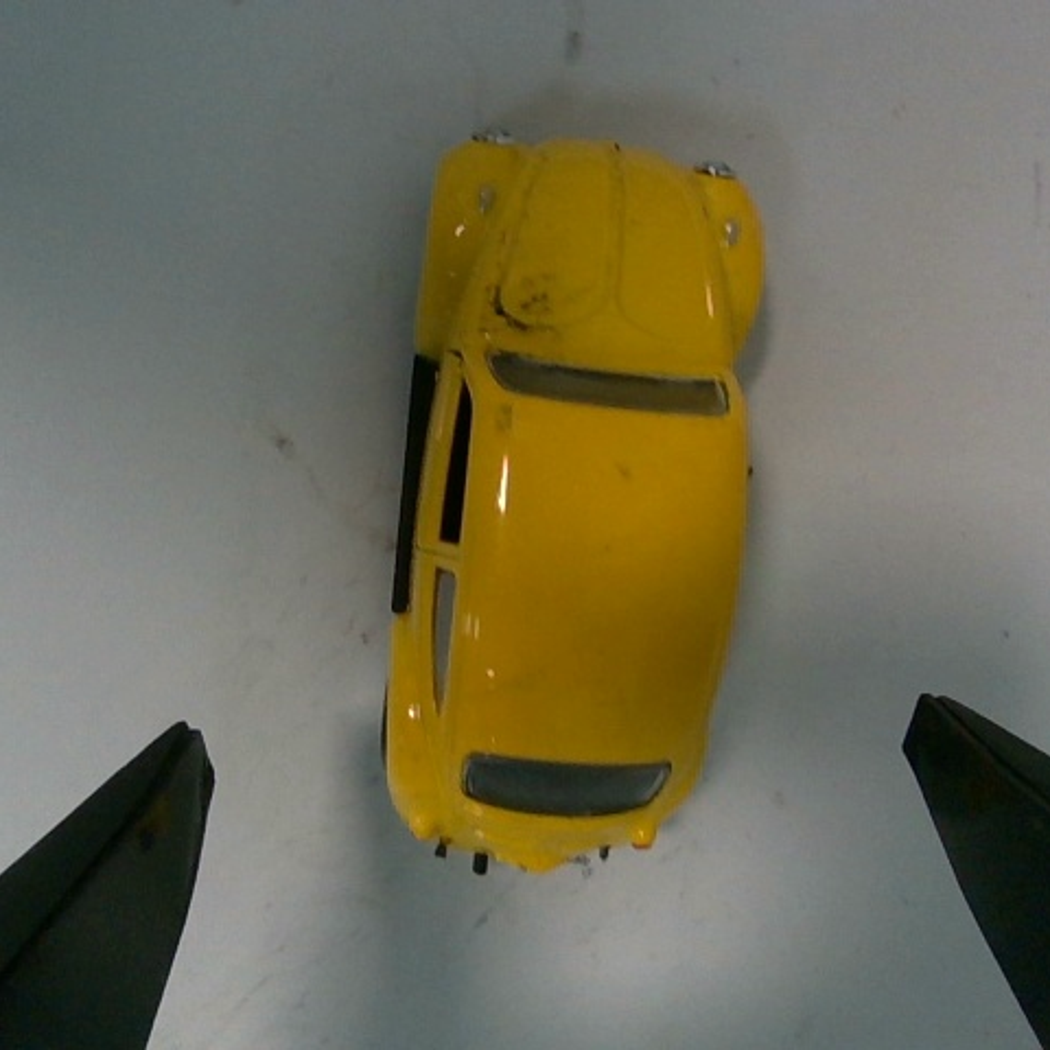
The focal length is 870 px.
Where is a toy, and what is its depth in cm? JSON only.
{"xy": [580, 493], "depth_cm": 9.8}
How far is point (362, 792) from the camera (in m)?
0.14
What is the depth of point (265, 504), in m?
0.13
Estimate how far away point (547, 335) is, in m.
0.10
